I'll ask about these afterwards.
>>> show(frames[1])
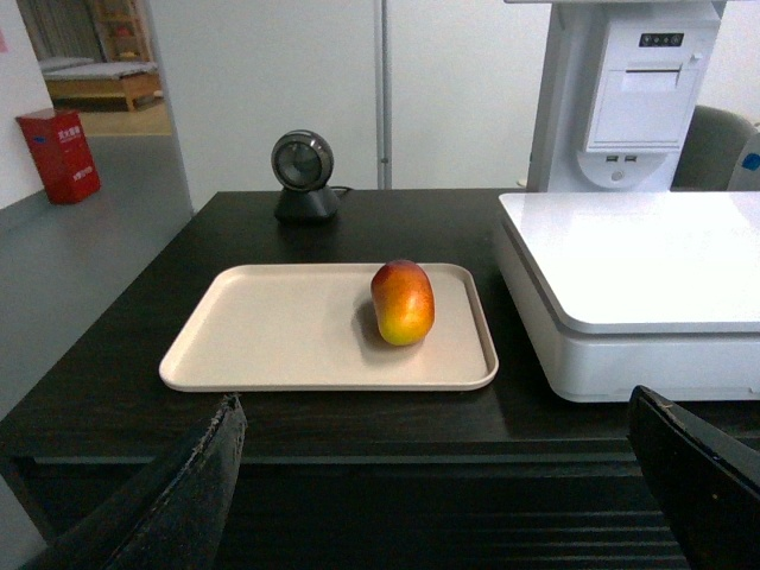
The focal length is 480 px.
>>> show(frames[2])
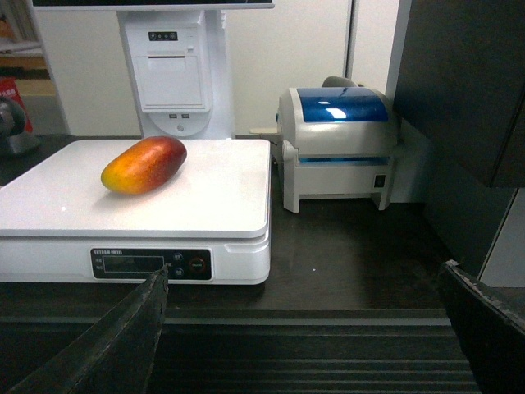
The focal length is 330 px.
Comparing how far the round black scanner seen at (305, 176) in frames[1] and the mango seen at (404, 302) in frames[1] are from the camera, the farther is the round black scanner.
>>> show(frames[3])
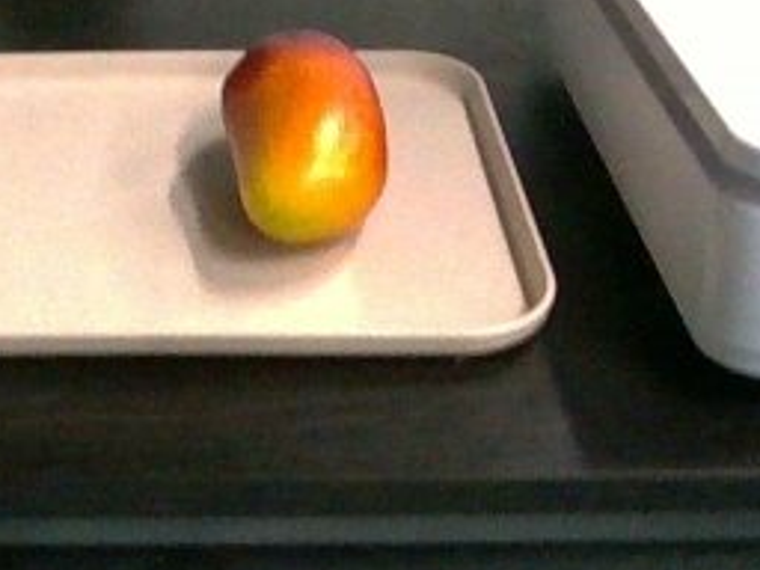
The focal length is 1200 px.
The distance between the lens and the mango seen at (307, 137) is 42.1 cm.
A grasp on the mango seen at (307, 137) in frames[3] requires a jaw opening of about 5.6 cm.
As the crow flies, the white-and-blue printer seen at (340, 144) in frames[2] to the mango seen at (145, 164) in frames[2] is 27.1 cm.
